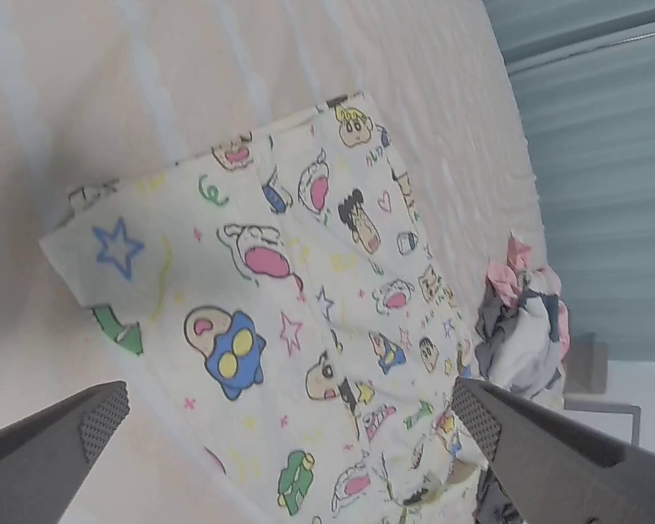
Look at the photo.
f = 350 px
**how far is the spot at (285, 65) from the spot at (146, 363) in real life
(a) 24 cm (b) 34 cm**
a

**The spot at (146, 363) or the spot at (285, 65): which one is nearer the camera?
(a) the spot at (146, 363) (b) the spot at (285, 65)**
a

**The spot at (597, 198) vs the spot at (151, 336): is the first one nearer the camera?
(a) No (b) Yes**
a

